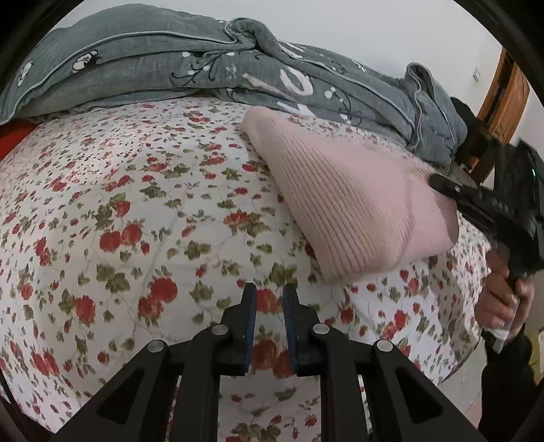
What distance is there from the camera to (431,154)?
0.54 metres

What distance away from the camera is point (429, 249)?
15.3cm

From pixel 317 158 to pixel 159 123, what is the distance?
0.29m

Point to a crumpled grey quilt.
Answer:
[170, 67]

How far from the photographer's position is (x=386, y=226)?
0.13 meters

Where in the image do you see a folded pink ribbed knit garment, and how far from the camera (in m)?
[350, 204], 0.142 m

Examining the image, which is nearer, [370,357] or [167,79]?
[370,357]

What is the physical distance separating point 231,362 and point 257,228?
128 mm

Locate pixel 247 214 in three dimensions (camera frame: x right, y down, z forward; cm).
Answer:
(-1.9, -2.0, 19.0)

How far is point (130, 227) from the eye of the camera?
5.85 inches

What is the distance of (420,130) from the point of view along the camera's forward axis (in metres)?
0.50

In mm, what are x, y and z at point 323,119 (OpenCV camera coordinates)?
(140, -298, 464)

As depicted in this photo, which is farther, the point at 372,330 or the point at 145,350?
the point at 372,330

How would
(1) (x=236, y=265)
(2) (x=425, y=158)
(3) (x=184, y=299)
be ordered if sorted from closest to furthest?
(3) (x=184, y=299)
(1) (x=236, y=265)
(2) (x=425, y=158)

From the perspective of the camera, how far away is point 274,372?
120 mm

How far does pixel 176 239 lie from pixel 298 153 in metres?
0.13

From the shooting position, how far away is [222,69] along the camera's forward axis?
1.126 ft

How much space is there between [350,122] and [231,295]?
1.831ft

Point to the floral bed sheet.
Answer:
[136,220]

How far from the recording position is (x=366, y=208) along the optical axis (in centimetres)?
13.8
